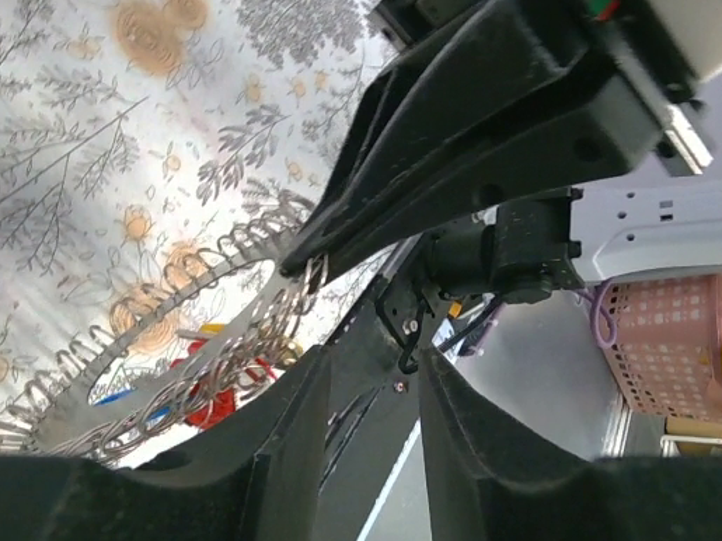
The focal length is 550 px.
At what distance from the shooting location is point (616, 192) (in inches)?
15.99

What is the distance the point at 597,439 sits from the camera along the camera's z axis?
798 mm

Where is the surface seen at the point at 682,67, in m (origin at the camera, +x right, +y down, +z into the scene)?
(0.075, -0.048, 0.125)

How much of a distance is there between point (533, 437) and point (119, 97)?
1.050ft

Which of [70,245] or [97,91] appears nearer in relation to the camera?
[70,245]

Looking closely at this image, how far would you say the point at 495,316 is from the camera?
0.600 m

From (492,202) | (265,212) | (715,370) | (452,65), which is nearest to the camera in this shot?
(452,65)

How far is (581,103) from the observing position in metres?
0.124

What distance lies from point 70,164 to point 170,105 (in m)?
0.076

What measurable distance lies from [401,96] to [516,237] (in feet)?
0.909

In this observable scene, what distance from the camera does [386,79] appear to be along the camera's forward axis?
0.637ft

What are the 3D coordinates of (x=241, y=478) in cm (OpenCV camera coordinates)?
(-1.4, 2.4, 6.3)

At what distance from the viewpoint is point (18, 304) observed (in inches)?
10.72

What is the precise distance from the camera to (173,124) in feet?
1.140

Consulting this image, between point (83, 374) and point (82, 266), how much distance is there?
58 mm

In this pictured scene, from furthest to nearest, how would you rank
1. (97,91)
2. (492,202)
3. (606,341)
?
(606,341) > (97,91) > (492,202)

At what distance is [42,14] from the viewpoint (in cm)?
29.9

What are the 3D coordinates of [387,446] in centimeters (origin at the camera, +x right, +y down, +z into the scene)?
(2.2, 14.6, 44.9)

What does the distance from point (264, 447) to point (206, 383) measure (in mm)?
105

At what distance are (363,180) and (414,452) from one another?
0.366 metres

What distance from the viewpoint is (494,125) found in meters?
0.145

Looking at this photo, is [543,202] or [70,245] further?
[543,202]
